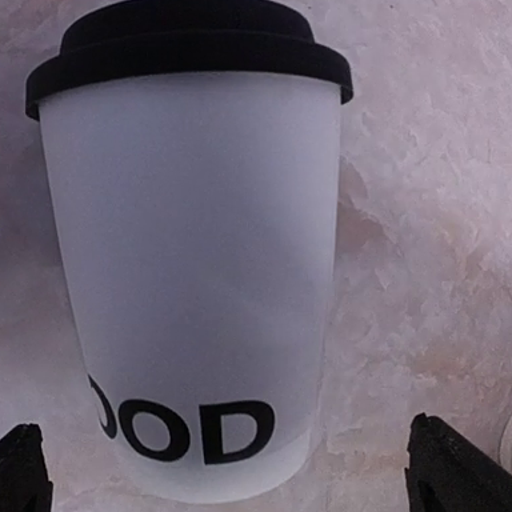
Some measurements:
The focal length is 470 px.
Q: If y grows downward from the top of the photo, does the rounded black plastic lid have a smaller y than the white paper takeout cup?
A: yes
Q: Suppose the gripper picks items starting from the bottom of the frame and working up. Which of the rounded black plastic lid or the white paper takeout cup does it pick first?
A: the white paper takeout cup
